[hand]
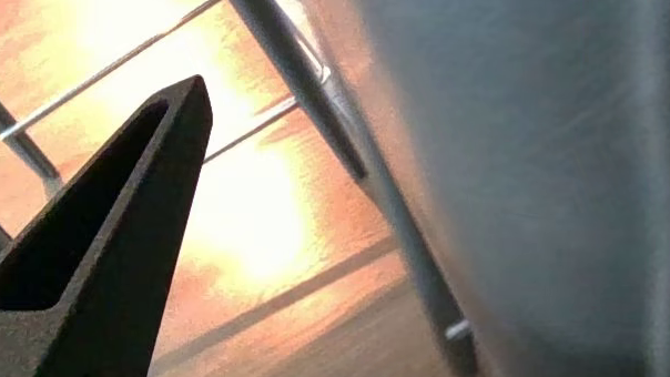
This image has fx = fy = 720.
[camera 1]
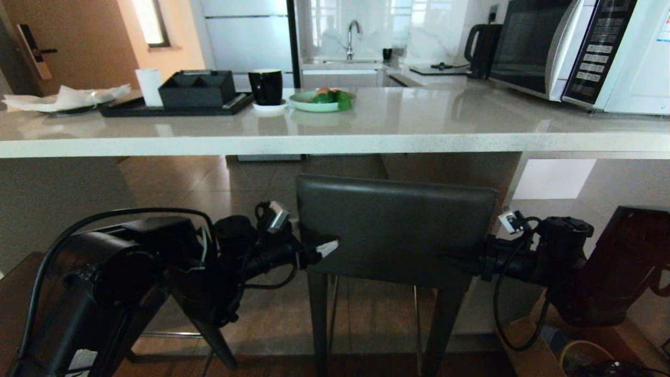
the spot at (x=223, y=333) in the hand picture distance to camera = 92.2cm
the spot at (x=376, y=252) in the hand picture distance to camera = 91.9cm
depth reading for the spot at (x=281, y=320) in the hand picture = 90.4cm
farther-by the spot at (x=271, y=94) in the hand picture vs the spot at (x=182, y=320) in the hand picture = 22.2cm
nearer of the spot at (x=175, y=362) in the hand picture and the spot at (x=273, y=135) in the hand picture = The spot at (x=175, y=362) in the hand picture
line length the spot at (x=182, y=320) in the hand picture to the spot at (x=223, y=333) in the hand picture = 6.7cm
